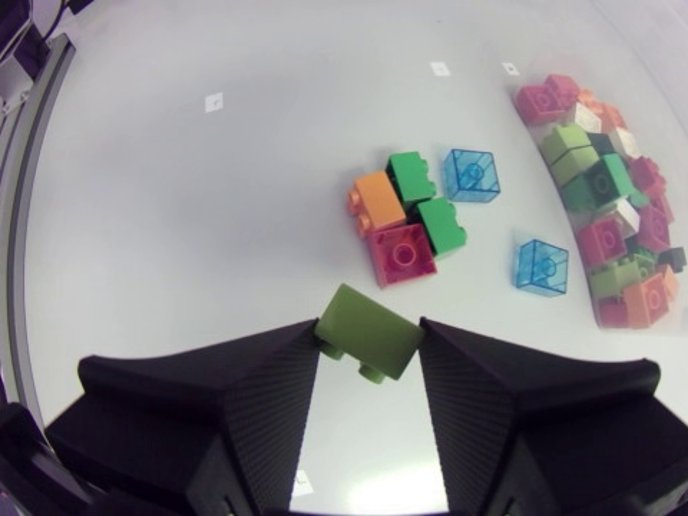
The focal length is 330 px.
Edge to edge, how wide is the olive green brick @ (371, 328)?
1.9 centimeters
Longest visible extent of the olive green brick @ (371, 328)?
3.1 centimeters
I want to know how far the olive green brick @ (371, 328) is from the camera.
9.9 centimeters
